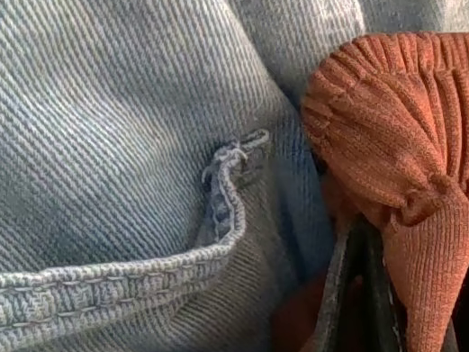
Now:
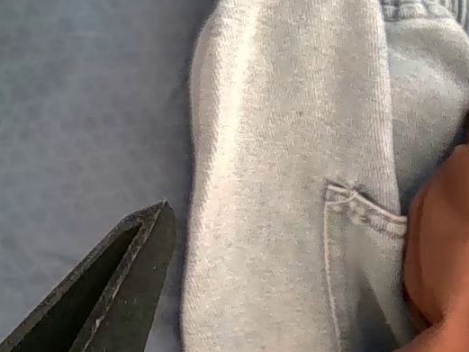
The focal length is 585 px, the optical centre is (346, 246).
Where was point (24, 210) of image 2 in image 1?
out of view
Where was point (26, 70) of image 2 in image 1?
out of view
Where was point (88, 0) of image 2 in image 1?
out of view
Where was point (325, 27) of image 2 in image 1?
out of view
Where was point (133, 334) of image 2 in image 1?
on the gripper
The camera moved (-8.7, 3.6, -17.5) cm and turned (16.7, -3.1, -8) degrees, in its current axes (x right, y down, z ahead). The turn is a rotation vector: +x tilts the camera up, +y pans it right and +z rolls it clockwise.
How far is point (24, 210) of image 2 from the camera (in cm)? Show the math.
Same point in image 1: out of view, so can't triangulate
Estimated depth ≈ 21.0 cm
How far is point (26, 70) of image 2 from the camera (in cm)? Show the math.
Same point in image 1: out of view, so can't triangulate
Estimated depth ≈ 20.6 cm
